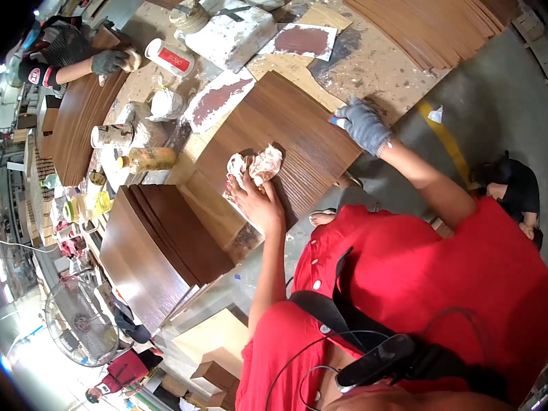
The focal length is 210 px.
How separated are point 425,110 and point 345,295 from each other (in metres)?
1.568

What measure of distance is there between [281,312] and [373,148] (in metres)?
0.311

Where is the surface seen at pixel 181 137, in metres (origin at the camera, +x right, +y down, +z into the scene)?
(-0.291, -0.211, 0.592)

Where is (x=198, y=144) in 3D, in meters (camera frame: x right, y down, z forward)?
(-0.226, -0.179, 0.575)

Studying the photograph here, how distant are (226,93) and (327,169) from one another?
356mm

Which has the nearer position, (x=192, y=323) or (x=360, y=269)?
(x=360, y=269)

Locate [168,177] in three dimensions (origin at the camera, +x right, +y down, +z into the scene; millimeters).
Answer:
(-351, -91, 631)

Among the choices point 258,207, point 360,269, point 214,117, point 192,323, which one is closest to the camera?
point 360,269

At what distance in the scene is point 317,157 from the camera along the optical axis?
477 mm

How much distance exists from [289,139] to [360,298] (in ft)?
1.305

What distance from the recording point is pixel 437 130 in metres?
1.101

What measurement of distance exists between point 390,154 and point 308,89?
27.2 cm

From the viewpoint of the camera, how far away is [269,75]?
474mm

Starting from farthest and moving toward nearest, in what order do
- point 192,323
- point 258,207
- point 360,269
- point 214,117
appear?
point 192,323 > point 214,117 > point 258,207 > point 360,269

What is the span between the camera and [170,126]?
59.5 centimetres

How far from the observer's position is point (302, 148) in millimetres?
483

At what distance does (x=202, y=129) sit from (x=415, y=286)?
2.001ft

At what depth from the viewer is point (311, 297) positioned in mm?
241

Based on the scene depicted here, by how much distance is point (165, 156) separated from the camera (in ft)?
1.830

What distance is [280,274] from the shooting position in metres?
0.440

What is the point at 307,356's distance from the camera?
0.175m
